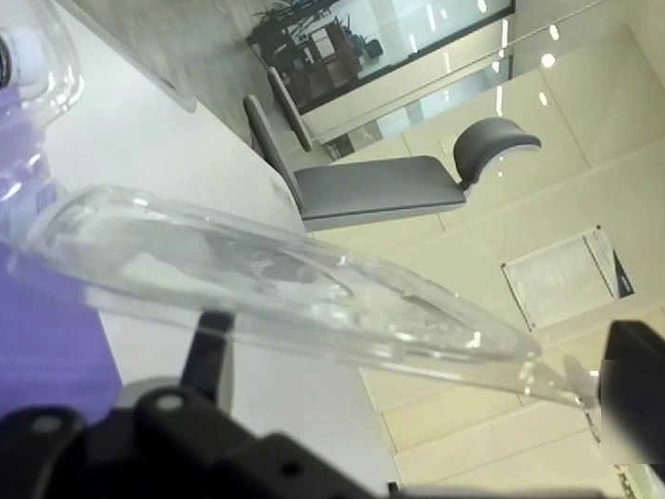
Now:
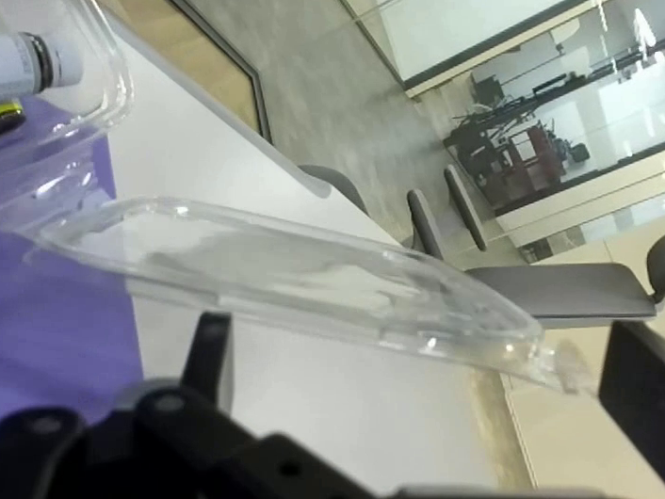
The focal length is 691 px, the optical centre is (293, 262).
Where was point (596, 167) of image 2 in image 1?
[389, 62]
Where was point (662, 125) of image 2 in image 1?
[443, 20]
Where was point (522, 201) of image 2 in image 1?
[324, 98]
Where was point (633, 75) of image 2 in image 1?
out of view
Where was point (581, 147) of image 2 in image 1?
[375, 43]
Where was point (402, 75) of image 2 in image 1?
out of view
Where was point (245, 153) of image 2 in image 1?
[125, 80]
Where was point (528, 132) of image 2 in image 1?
[326, 28]
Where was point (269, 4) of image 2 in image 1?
out of view
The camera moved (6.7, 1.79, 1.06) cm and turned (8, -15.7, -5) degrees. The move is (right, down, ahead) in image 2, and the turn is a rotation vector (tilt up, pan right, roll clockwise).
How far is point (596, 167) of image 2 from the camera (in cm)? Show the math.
In image 1: (389, 62)
Lens distortion: small
Corrected for the turn = (389, 62) rotated by (-8, 15.7, 5) degrees = (603, 170)
Shift in x = 603 - 596 = 7 px, too small to triangulate
Depth by eye ≈ 566.3 cm
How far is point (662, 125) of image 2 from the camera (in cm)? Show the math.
In image 1: (443, 20)
Lens distortion: small
Corrected for the turn = (443, 20) rotated by (-8, 15.7, 5) degrees = (668, 128)
Shift in x = 668 - 662 = 6 px, too small to triangulate
Depth by eye ≈ 542.4 cm
